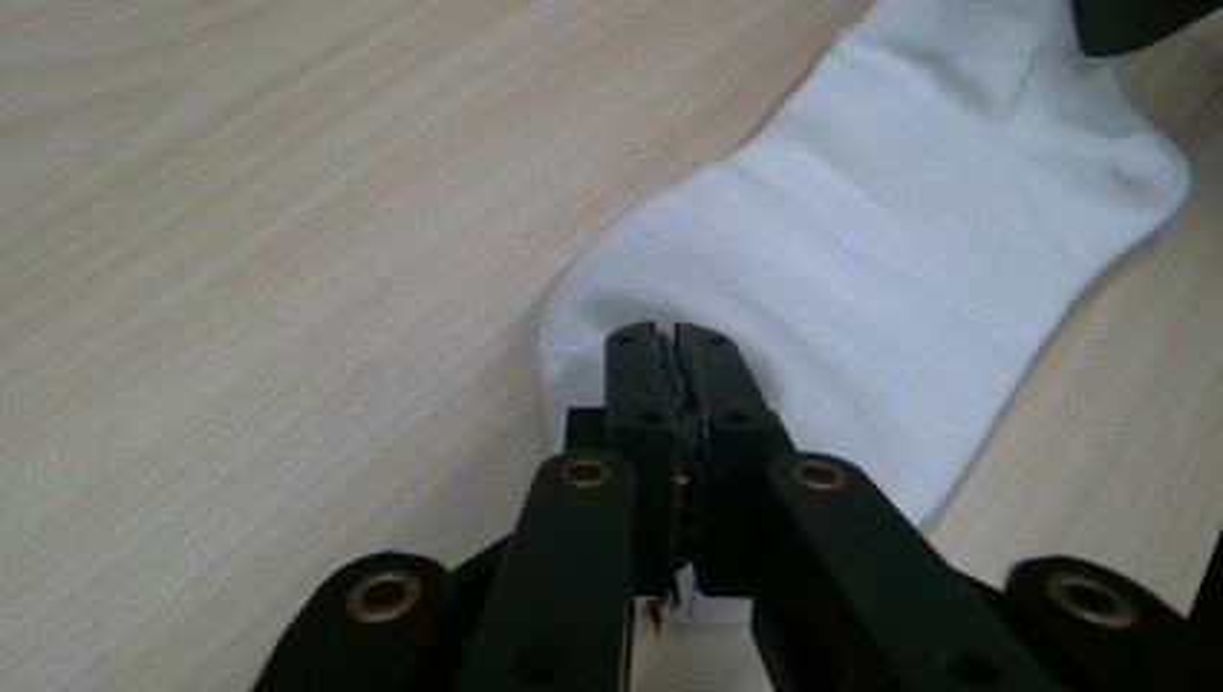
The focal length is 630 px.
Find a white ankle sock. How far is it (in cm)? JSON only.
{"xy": [889, 243], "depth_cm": 14.0}
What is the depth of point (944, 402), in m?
0.121
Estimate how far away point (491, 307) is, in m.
0.134
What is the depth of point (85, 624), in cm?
10.0
